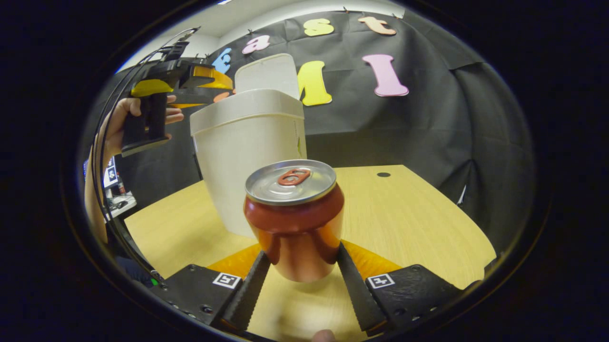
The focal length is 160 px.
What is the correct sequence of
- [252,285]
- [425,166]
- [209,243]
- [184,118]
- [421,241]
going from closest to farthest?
[252,285] < [421,241] < [209,243] < [425,166] < [184,118]

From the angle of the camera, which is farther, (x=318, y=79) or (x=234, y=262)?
(x=318, y=79)

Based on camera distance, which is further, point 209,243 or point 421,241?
point 209,243

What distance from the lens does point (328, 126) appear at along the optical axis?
2.232 feet

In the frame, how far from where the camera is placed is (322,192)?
3.19 inches

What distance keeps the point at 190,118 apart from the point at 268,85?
0.228 meters

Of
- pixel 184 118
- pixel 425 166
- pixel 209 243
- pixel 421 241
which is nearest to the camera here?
pixel 421 241

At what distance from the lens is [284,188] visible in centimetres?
8.7

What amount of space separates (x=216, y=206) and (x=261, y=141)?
190 millimetres

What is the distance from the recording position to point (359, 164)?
69.7 cm

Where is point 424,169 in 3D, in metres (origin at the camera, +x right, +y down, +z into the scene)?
(0.580, -0.041, 0.587)

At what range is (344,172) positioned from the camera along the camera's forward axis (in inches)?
25.45

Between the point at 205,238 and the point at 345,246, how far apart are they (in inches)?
12.73

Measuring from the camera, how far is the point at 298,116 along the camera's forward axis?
0.289 m

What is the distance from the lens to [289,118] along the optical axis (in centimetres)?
24.3

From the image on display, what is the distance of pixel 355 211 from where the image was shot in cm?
33.7

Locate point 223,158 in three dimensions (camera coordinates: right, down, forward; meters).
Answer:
(-0.136, -0.033, 0.220)

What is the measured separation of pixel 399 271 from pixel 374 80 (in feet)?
2.555

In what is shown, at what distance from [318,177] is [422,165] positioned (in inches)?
29.27

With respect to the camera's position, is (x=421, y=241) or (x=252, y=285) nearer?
(x=252, y=285)

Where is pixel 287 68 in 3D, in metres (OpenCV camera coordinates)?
(-0.052, -0.317, 0.293)

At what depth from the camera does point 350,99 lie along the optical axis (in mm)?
598

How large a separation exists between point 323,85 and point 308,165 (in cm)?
70.9
